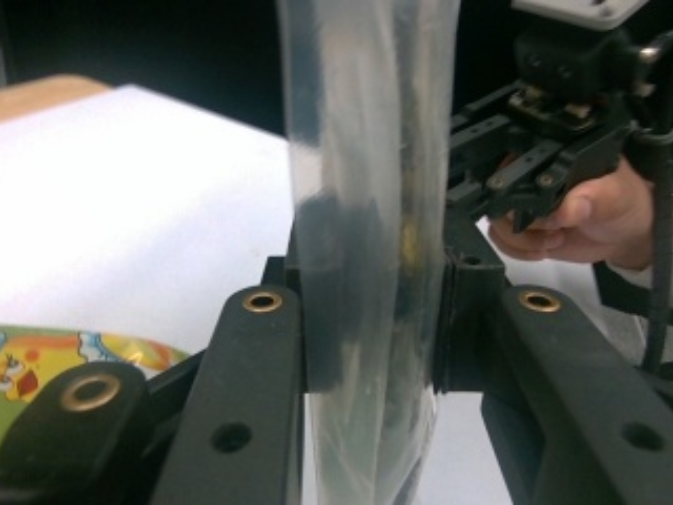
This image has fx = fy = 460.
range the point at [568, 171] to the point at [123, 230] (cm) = 27
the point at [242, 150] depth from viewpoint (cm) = 44
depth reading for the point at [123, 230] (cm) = 31
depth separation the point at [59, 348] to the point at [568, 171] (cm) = 5
